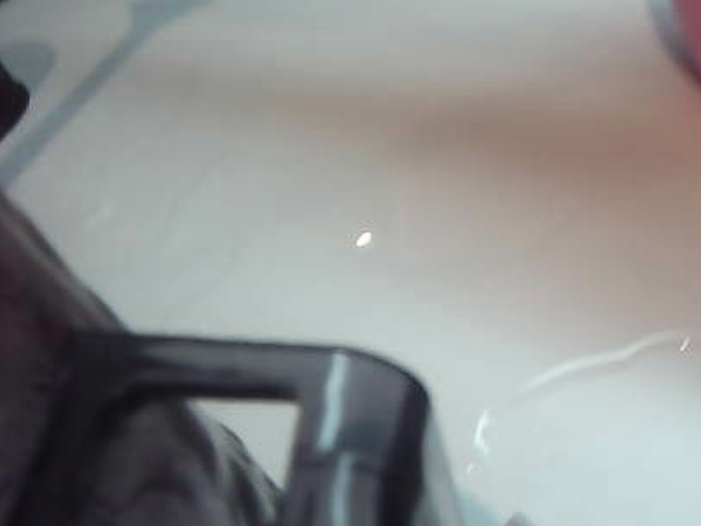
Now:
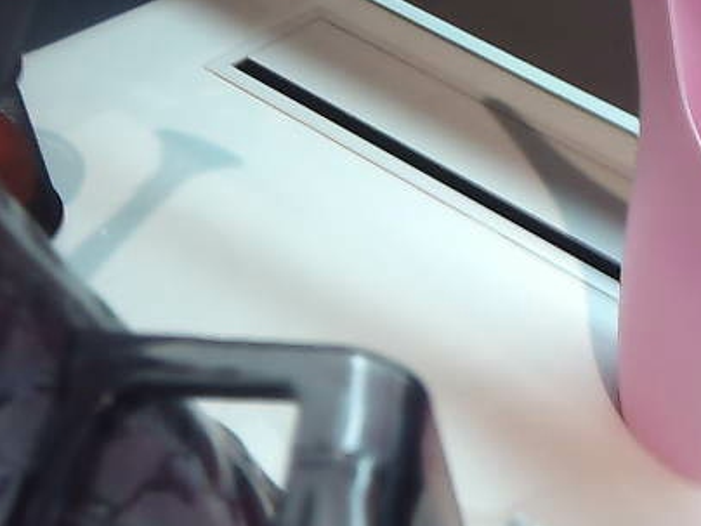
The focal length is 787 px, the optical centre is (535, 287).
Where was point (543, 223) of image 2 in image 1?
out of view
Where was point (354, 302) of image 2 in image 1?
[334, 79]
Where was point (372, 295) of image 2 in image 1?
[355, 66]
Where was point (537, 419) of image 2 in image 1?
[580, 125]
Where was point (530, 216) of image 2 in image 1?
out of view
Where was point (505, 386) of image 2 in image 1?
[533, 103]
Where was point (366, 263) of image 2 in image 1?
[349, 38]
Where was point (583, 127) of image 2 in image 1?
out of view
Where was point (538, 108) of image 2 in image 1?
out of view
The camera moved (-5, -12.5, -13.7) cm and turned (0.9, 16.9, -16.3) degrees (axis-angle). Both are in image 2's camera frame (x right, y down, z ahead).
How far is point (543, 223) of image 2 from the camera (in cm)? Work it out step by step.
Match in image 1: out of view, so can't triangulate
Estimated depth ≈ 50.8 cm
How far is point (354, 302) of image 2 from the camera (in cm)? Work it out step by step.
Match in image 1: (334, 79)
Lens distortion: small
With the camera's turn undone = (334, 79) rotated by (-0.9, -16.9, 16.3) degrees = (141, -20)
Shift in y = -20 - 302 = -322 px
Pixels from centre = -20 - 287 = -307 px
Depth = (focal length · move down - pixels from centre · move ahead) / shift = (787 · (-12.5) - (-307) · (-13.7)) / (-322) = (-9837.5 - 4205.9) / (-322) = -14043.4 / (-322) = 43.6 cm
